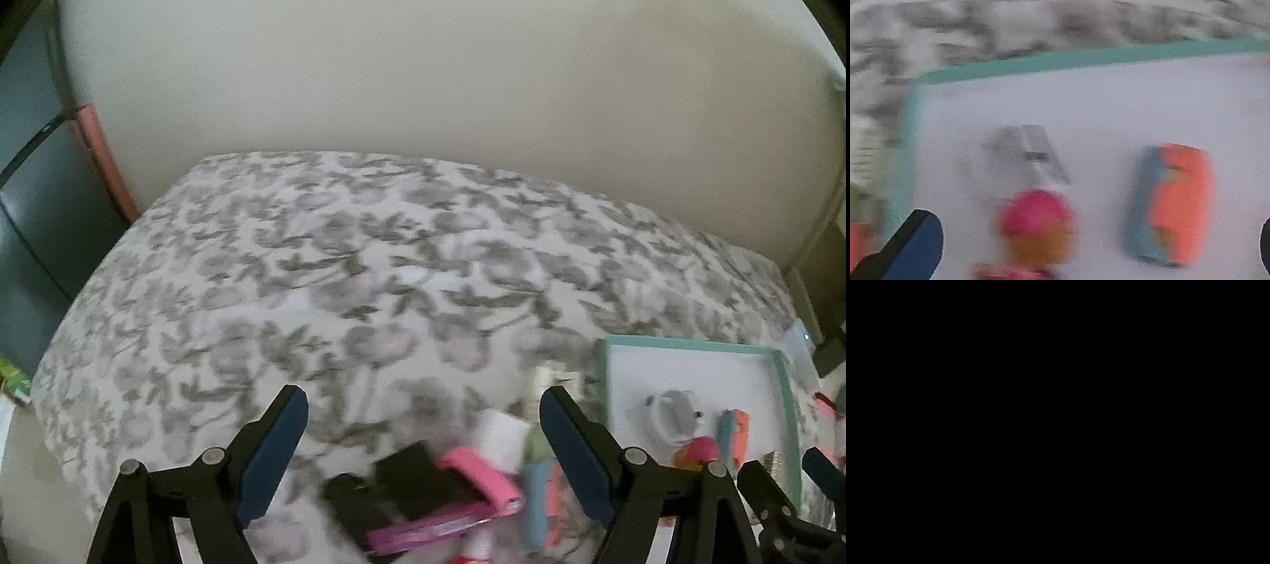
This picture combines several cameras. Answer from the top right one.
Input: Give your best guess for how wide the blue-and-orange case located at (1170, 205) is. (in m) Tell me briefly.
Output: 0.05 m or so.
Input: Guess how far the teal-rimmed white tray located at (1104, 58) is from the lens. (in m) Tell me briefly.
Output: Roughly 0.27 m.
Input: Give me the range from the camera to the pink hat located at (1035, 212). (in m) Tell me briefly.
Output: Estimated at 0.19 m.
